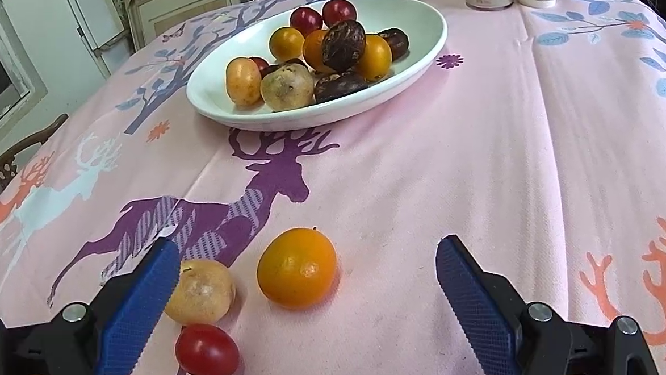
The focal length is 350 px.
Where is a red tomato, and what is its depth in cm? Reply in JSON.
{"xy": [208, 353], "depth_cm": 13.0}
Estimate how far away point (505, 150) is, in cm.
19.8
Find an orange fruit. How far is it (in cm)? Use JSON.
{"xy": [296, 271], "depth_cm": 15.0}
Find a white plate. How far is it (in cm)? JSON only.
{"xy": [415, 17], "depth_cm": 33.7}
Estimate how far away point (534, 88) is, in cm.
23.1
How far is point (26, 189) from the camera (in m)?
0.34
